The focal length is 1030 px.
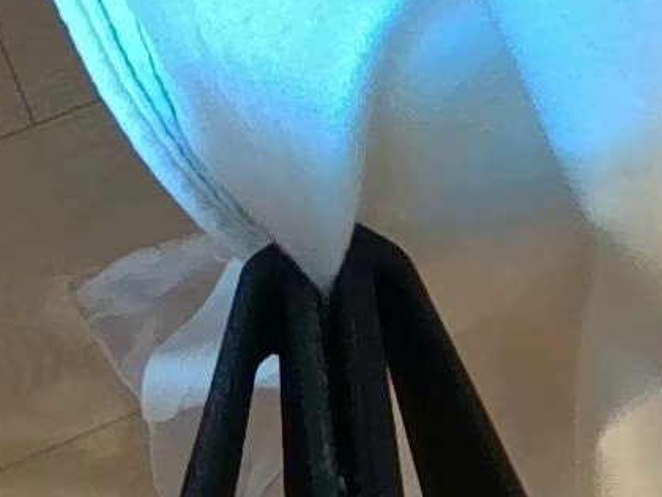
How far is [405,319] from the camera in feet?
0.388

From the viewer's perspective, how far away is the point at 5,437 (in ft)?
2.267

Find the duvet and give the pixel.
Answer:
(637, 125)

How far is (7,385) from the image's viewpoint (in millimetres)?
686

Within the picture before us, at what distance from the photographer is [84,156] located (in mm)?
682

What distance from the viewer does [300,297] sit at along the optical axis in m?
0.117

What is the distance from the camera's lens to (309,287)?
0.120 meters

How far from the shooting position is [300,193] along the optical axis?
0.395ft

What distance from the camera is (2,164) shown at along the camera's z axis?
666mm

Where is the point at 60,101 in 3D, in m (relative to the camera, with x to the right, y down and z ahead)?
(-0.181, -0.098, 0.673)
